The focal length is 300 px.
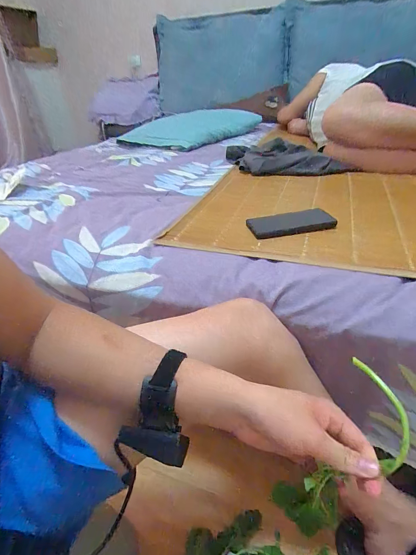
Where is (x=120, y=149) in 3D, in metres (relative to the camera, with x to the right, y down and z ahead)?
(-0.404, -0.591, 1.395)

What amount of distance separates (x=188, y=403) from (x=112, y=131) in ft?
8.298

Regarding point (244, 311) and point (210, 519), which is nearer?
point (244, 311)

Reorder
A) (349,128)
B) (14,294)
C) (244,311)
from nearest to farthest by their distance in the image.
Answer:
(14,294)
(244,311)
(349,128)

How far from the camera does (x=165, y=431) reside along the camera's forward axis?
306 mm

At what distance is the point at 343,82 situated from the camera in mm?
1333

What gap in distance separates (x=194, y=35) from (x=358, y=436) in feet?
6.830

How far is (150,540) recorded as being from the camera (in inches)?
23.14

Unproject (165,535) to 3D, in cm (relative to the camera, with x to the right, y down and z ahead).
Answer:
(-8.7, 51.9, 59.6)

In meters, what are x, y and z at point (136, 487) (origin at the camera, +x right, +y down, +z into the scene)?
(-0.161, 0.469, 0.662)

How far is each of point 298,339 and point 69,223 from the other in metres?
0.567

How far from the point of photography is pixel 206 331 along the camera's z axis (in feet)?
1.370

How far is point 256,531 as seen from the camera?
1.933 feet

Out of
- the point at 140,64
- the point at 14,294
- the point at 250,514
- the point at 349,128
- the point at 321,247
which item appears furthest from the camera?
the point at 140,64

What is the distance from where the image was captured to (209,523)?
0.609 m

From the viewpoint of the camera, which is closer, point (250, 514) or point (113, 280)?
point (113, 280)

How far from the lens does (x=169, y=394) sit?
1.013 ft

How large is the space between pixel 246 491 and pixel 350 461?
487 mm

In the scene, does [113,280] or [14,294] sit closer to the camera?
[14,294]

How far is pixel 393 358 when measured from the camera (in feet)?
1.385

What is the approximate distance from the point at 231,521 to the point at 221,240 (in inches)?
22.57

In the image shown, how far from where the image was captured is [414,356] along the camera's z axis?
0.410 m

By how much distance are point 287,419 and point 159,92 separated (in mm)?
2424
